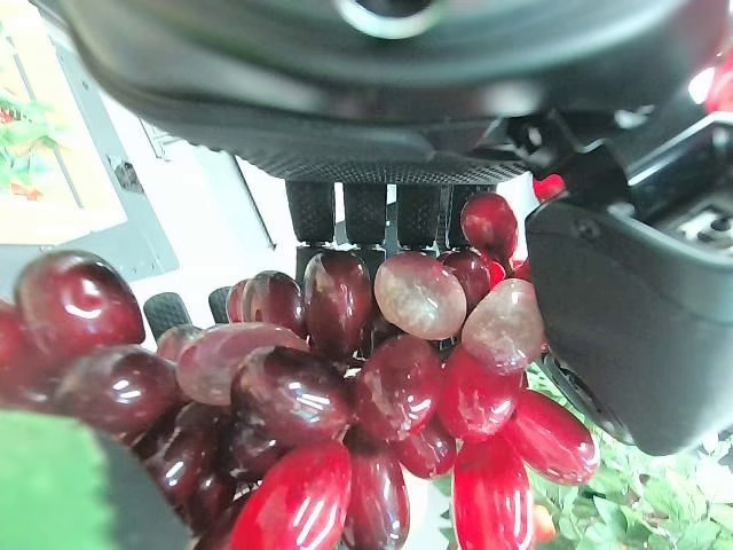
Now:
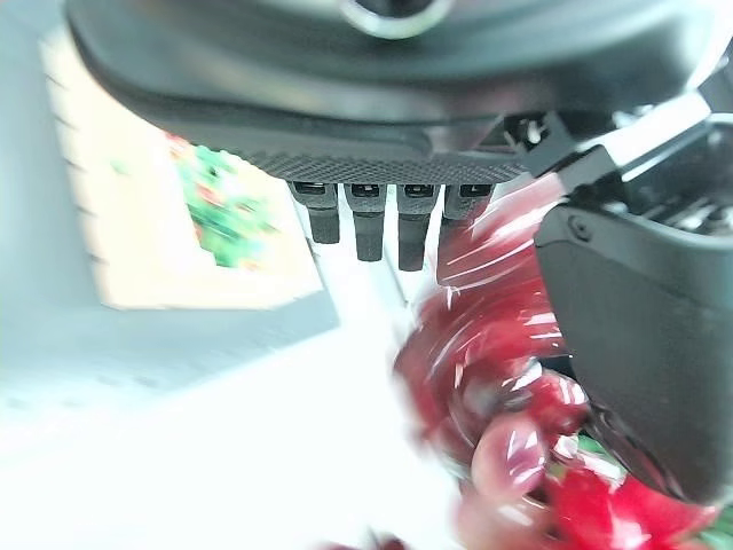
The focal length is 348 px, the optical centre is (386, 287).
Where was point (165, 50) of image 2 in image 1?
on the gripper
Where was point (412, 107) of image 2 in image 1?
moved
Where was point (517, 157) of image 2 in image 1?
on the gripper
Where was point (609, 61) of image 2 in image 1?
on the gripper
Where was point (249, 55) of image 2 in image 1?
on the gripper
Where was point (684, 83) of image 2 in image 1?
on the gripper
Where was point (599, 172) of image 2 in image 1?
on the gripper
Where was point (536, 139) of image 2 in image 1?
on the gripper
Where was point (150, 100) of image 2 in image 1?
on the gripper
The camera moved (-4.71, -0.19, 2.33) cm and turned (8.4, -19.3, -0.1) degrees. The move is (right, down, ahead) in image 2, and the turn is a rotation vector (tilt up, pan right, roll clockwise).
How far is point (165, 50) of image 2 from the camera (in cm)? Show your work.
Match in image 1: it moves with the camera, so can't triangulate
Depth ~ 4.7 cm
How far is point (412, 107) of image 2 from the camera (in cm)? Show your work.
Match in image 1: it moved, so can't triangulate
Depth ~ 5.2 cm
